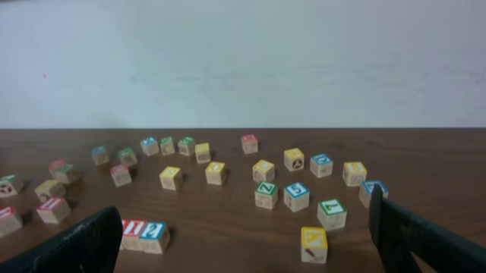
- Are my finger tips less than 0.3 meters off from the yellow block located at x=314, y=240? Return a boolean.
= True
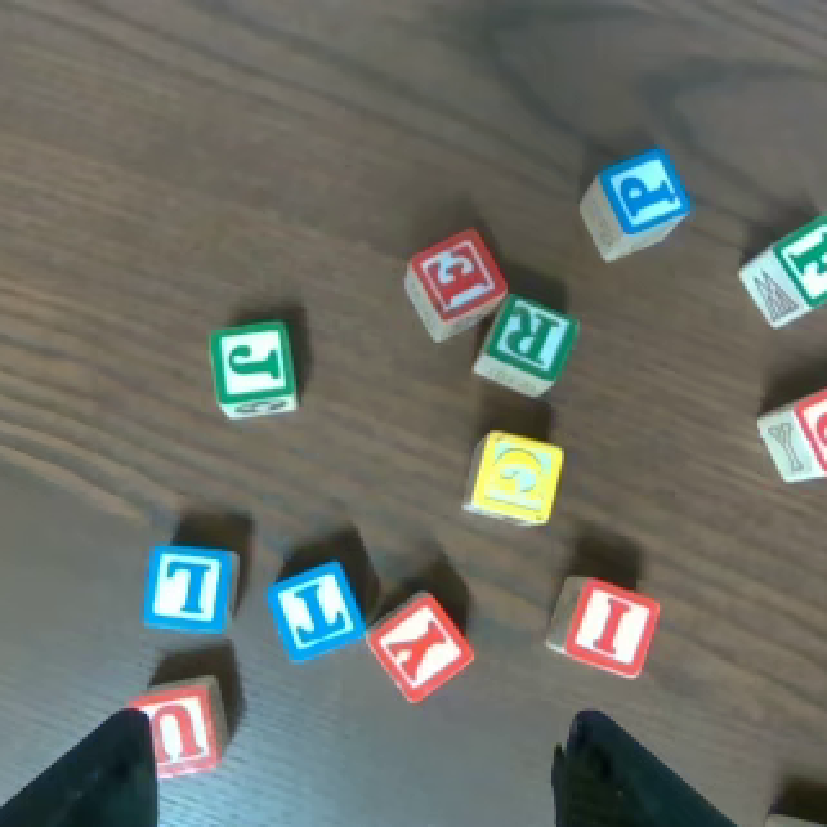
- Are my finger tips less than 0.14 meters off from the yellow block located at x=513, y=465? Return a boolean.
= False
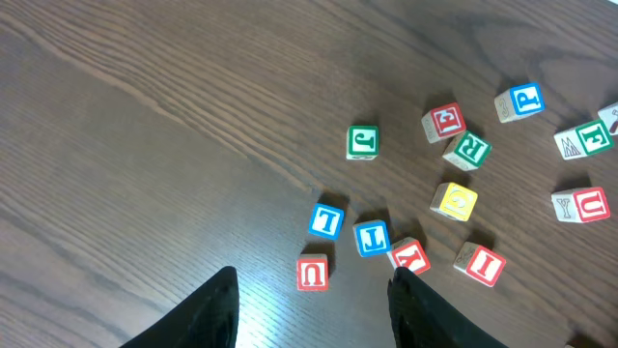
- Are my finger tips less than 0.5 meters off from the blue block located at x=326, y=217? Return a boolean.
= True
